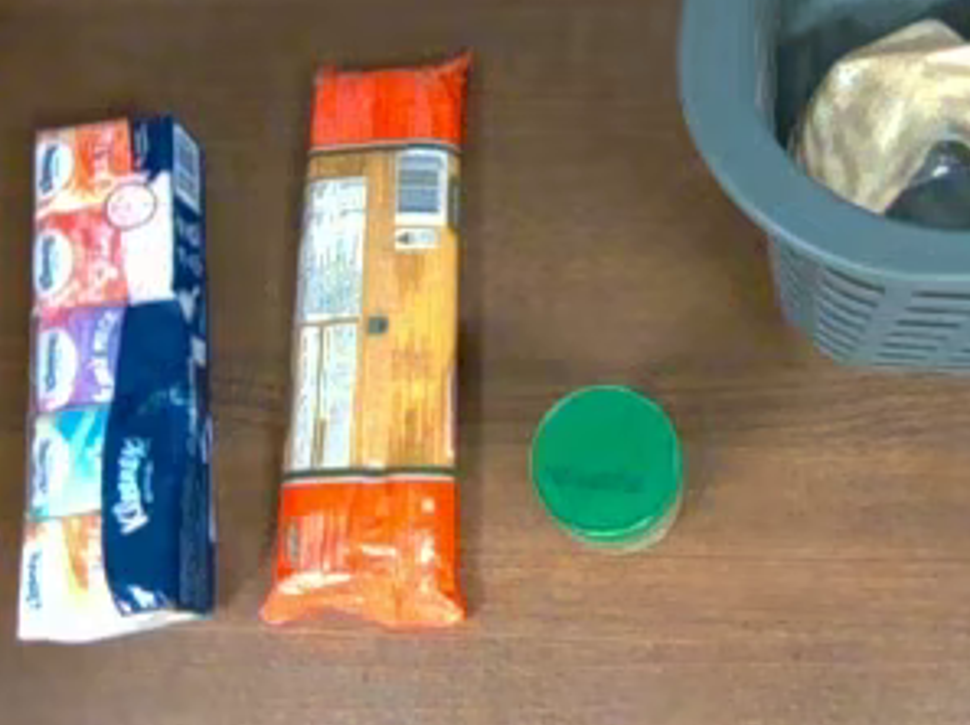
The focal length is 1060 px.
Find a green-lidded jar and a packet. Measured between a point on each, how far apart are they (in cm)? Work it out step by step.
Green-lidded jar: at (605, 449), depth ≈ 46.1 cm
Packet: at (367, 511), depth ≈ 51.3 cm
Offset across the image ≈ 12.3 cm
Depth offset = 51.3 − 46.1 = 5.2 cm
Distance = √(offset across the image² + depth offset²) = √(12.3² + 5.2²) = 13.4 cm
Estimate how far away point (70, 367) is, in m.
0.52
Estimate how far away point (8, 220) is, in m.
0.62
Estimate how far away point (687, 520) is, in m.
0.53
